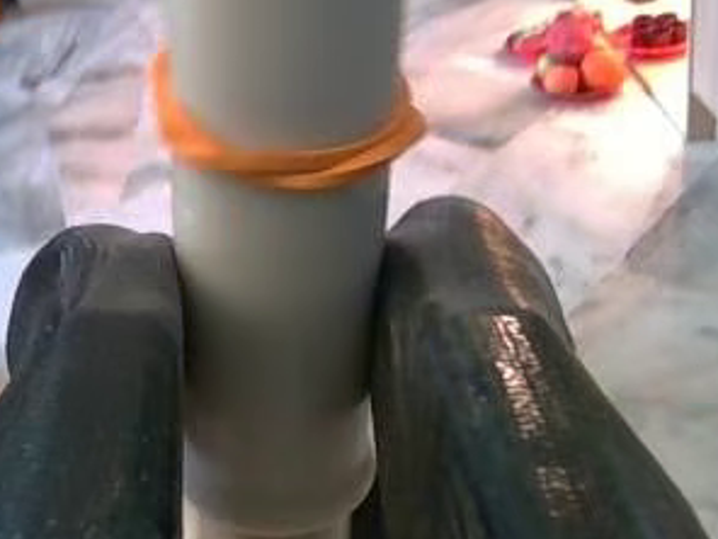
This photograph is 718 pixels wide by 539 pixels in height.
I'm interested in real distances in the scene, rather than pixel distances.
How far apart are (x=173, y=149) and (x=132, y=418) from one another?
33 mm

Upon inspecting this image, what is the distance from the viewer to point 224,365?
0.307 feet

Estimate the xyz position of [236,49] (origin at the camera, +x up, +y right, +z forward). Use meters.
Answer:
(0.017, -0.010, 0.077)

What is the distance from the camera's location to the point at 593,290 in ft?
4.674

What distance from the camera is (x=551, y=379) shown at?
0.071m

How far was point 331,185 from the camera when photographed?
8.1cm

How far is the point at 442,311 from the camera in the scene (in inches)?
3.02

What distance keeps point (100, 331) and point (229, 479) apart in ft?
0.119

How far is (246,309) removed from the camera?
89 mm

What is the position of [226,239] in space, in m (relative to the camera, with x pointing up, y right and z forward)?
(0.003, -0.012, 0.087)

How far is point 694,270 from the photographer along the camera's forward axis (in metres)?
1.423

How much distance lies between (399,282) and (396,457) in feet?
0.051

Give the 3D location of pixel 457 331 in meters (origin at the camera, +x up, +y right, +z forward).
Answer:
(-0.004, 0.007, 0.074)

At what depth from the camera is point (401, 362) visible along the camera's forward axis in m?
0.078

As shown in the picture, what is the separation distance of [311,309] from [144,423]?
0.026 m

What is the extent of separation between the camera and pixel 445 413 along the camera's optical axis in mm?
69
